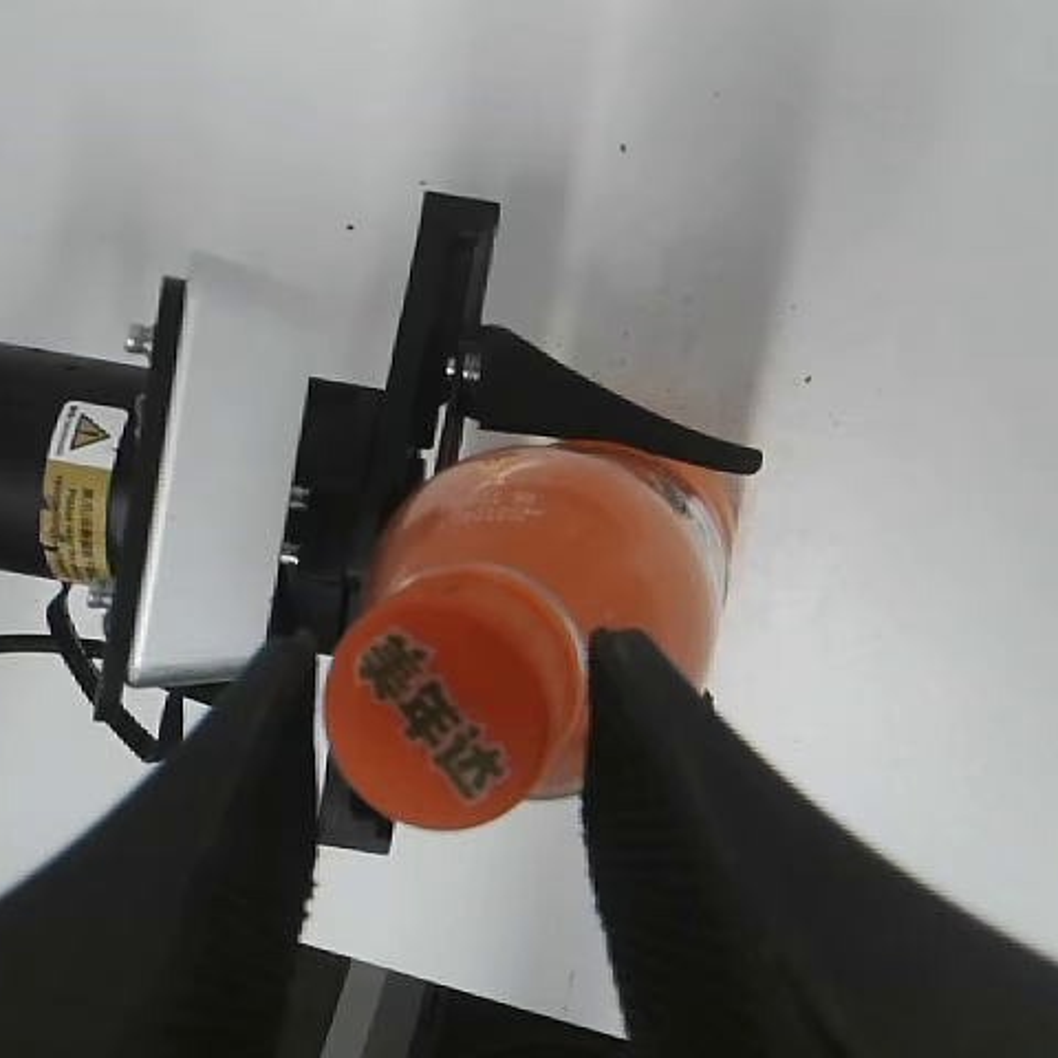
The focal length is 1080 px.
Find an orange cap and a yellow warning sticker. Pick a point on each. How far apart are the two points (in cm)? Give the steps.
Orange cap: at (452, 695), depth ≈ 12.5 cm
Yellow warning sticker: at (80, 430), depth ≈ 24.4 cm
Gap in the image plane ≈ 9.3 cm
Depth gap = 24.4 − 12.5 = 11.9 cm
Distance = √(gap in the image plane² + depth gap²) = √(9.3² + 11.9²) = 15.1 cm
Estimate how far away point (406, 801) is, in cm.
12.7
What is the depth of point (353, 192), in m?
0.377
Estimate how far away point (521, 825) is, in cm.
38.0
